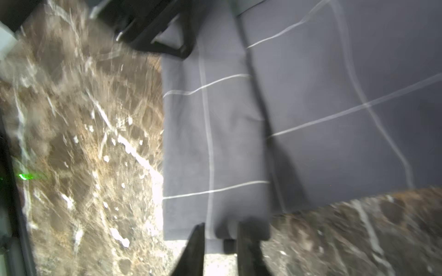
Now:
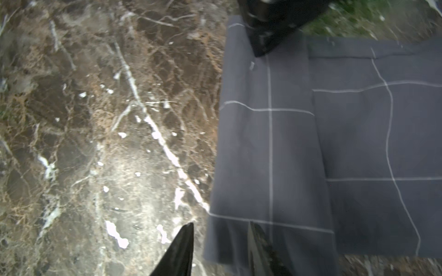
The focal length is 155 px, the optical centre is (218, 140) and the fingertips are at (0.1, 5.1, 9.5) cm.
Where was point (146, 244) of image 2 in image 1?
[141, 239]
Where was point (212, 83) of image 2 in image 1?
[158, 86]
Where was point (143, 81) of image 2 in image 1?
[110, 111]
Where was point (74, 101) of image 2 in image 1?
[73, 148]
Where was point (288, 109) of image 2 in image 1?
[219, 80]
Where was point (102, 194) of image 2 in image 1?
[104, 210]
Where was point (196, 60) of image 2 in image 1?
[142, 72]
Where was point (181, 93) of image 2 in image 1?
[138, 107]
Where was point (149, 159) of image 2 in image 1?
[128, 172]
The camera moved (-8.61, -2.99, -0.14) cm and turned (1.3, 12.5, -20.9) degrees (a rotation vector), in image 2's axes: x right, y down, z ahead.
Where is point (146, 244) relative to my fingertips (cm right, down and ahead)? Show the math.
Same point in image 1: (141, 239)
Lens distortion: small
With the camera's turn undone = (141, 239) rotated by (-1.3, -12.5, 20.9) degrees = (52, 215)
Parallax in x = 52 − 146 = -94 px
Pixels from centre = 52 − 218 = -166 px
Depth = (focal length × move right − pixels from centre × move ahead) ÷ parallax = (155 × (-8.61) − (-166) × (-0.14)) ÷ (-94) = (-1334.55 − 23.24) ÷ (-94) = -1357.79 ÷ (-94) = 14.4 cm
Right of the camera ≈ -6.7 cm
Down from the camera ≈ 9.0 cm
From the fingertips = (right, down, depth) − fingertips = (-6.7, 9.0, 14.4) − (0.1, 5.1, 9.5) = (-6.8, 3.9, 4.9) cm
If I closed now, would that point be between the fingertips? no
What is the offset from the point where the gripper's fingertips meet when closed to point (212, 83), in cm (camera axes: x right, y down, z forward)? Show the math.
Same point in image 1: (158, 86)
Lens distortion: small
With the camera's turn undone = (158, 86) rotated by (-1.3, -12.5, 20.9) degrees = (143, 59)
Parallax in x = 143 − 212 = -69 px
Pixels from centre = 143 − 218 = -75 px
Depth = (focal length × move right − pixels from centre × move ahead) ÷ parallax = (155 × (-8.61) − (-75) × (-0.14)) ÷ (-69) = (-1334.55 − 10.5) ÷ (-69) = -1345.05 ÷ (-69) = 19.5 cm
Right of the camera ≈ -0.8 cm
Down from the camera ≈ -6.7 cm
From the fingertips = (right, down, depth) − fingertips = (-0.8, -6.7, 19.5) − (0.1, 5.1, 9.5) = (-0.9, -11.8, 10.0) cm
If I closed now, would that point be between the fingertips? no
